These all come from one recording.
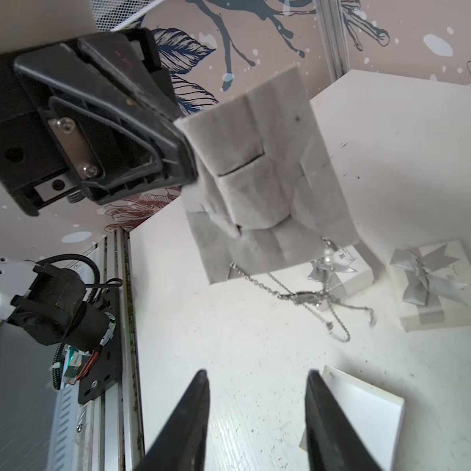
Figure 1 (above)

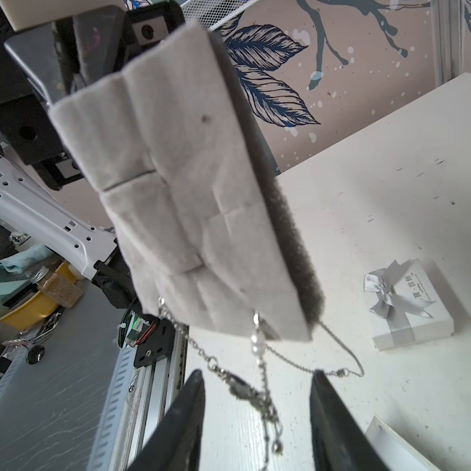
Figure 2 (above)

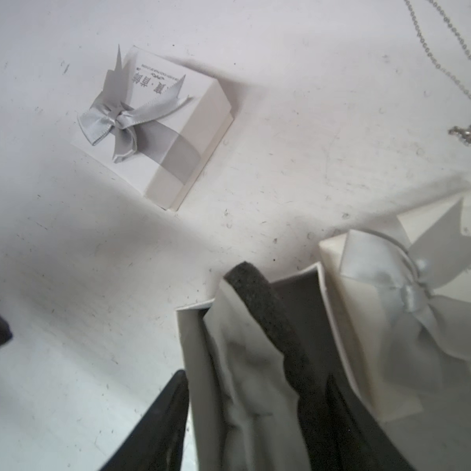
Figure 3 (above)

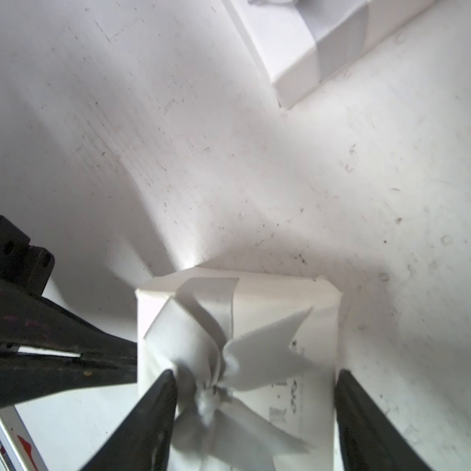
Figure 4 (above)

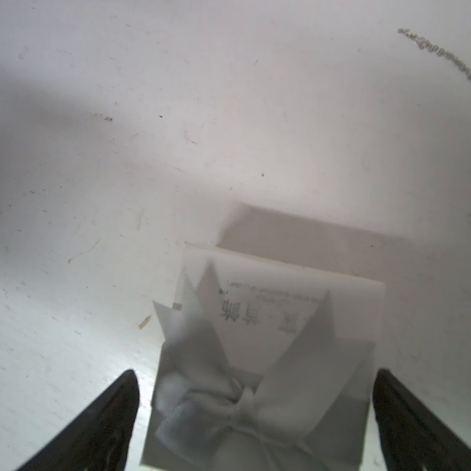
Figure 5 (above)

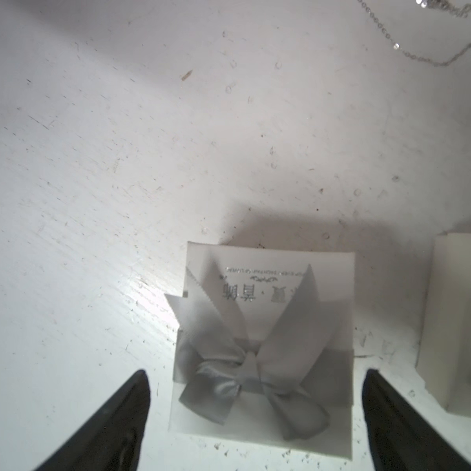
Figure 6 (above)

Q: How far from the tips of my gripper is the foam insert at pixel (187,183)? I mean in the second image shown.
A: around 7.2 centimeters
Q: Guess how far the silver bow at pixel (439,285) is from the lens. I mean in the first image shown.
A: around 25.4 centimeters
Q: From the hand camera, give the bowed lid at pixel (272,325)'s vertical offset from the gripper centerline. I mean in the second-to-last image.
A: 1.7 centimeters up
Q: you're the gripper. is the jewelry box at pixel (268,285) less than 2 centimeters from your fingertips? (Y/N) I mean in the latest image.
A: N
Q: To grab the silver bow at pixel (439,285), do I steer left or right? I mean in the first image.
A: right
